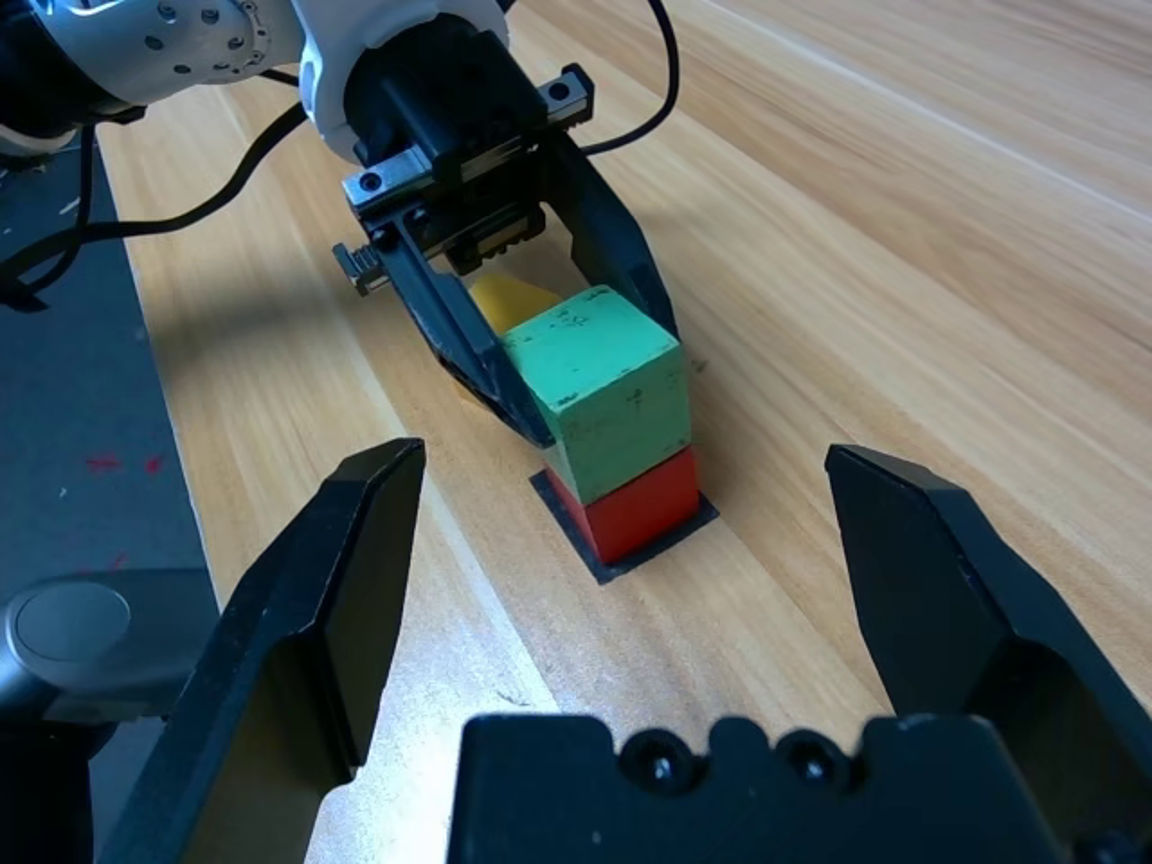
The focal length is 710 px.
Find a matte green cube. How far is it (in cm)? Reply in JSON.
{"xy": [602, 368], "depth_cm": 20.0}
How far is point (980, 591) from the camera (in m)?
0.085
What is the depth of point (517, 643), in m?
0.249
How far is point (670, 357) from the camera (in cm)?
20.1
